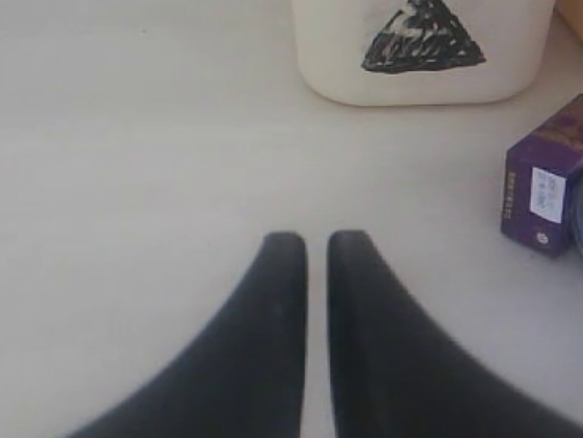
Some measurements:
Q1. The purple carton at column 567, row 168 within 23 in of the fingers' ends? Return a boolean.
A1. True

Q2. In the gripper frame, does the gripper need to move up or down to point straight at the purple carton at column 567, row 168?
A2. Down

